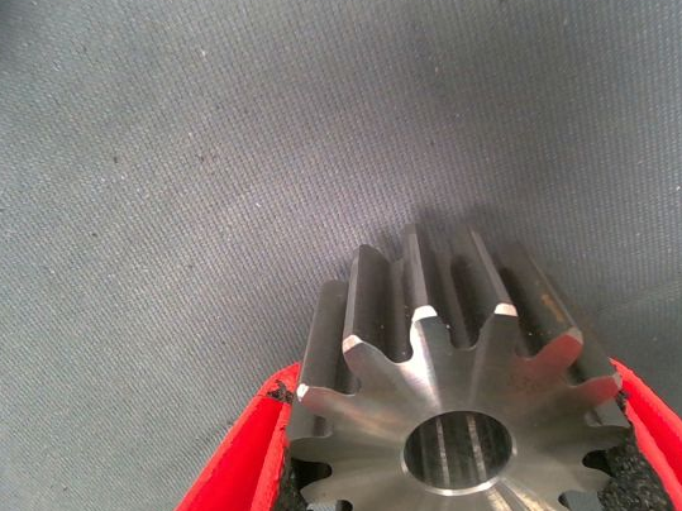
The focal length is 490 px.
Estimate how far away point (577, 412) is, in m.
0.069
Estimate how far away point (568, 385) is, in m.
0.068
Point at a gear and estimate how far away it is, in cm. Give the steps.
Pixel: (452, 405)
Endpoints: (303, 361), (624, 432)
Size in the image = sqrt((624 - 303)**2 + (432 - 361)**2) = 329 px
Actual size ~ 4.8 cm
Depth = focal length * actual size / size in the image = 490 * 4.8 / 329 = 7.1 cm
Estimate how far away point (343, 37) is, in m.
0.083
